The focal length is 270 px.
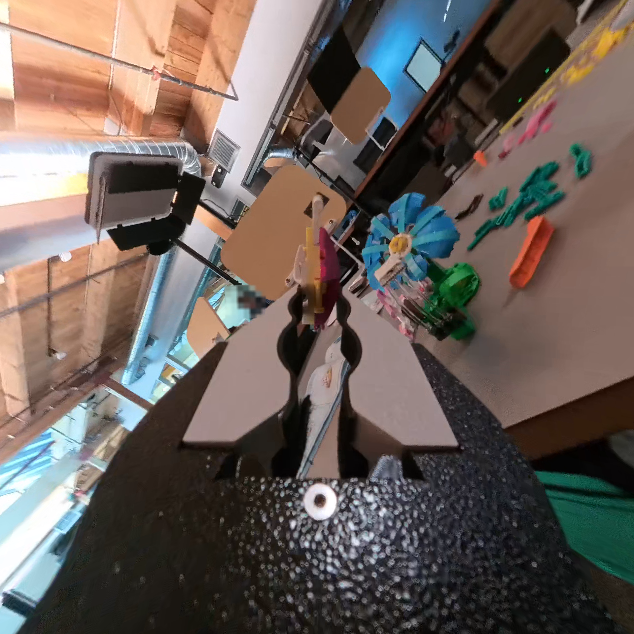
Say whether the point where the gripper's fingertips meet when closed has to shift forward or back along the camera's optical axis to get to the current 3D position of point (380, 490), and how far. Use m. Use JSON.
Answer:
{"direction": "back", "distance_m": 0.101}

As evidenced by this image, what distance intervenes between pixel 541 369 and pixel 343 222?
9.394 ft

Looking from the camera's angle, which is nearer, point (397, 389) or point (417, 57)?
point (397, 389)

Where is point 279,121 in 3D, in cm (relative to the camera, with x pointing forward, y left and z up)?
(375.8, 52.5, 276.4)

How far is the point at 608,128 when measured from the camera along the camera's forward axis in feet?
0.81

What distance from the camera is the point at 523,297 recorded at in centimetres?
20.4

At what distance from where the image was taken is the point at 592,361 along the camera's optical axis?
13.7cm

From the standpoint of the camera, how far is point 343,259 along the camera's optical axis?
206.2 centimetres

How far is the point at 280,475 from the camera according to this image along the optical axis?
0.34 metres

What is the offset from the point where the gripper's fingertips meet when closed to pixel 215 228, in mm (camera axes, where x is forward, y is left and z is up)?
(2997, 1199, 1031)

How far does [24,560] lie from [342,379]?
691.9 cm

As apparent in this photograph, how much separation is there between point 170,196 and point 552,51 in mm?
989

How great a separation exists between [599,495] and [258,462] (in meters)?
0.50

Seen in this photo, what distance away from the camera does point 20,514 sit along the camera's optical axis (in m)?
4.38

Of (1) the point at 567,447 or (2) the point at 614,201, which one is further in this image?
(2) the point at 614,201

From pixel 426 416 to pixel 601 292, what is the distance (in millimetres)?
167

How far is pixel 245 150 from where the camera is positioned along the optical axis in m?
3.85

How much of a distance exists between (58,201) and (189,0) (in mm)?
2513

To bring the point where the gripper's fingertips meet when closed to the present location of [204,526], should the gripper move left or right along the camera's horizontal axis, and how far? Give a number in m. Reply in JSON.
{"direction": "left", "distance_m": 0.020}

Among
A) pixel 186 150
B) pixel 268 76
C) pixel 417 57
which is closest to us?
pixel 417 57

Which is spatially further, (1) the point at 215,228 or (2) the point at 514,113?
(1) the point at 215,228

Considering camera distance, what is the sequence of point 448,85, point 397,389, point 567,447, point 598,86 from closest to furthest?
1. point 397,389
2. point 567,447
3. point 598,86
4. point 448,85

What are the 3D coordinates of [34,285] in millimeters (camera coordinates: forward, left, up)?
(3340, 3547, 396)

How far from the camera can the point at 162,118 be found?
3399mm

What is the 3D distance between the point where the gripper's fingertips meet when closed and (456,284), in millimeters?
112

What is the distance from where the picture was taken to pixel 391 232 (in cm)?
31.4

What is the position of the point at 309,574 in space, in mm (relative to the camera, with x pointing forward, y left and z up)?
(41, 1, -40)
